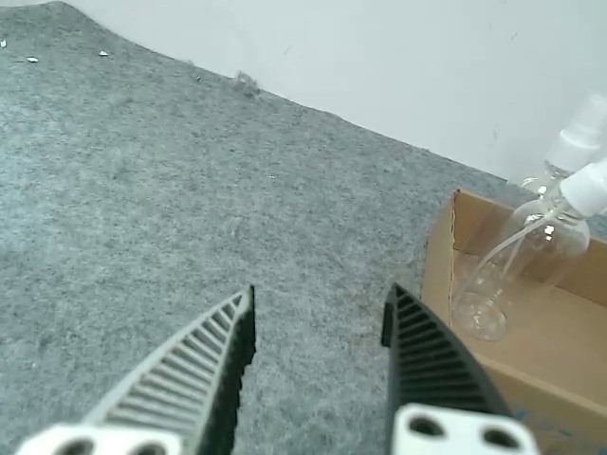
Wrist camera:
The camera sees the spot at pixel x=356, y=42 at a depth of 420 mm.
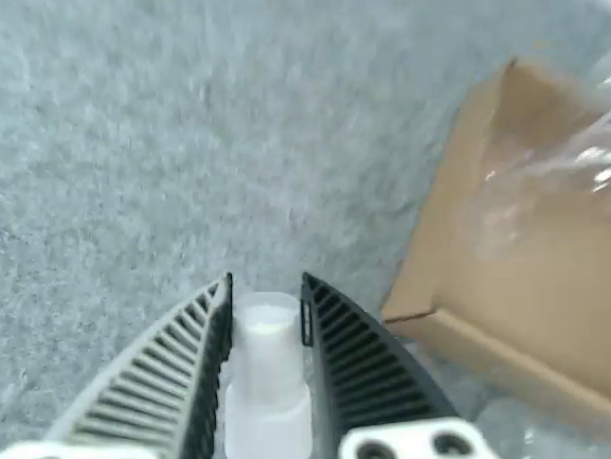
The camera sees the spot at pixel x=250, y=330 at a depth of 119 mm.
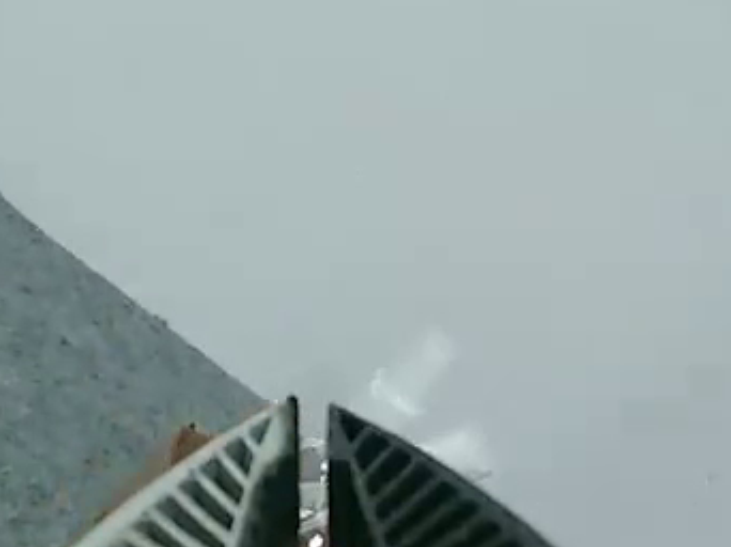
The camera sees the spot at pixel x=39, y=71 at a depth of 460 mm.
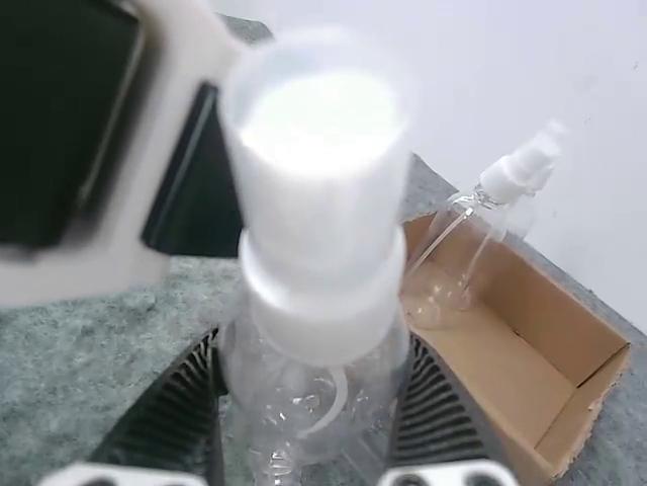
The camera sees the spot at pixel x=91, y=248 at a depth of 63 mm.
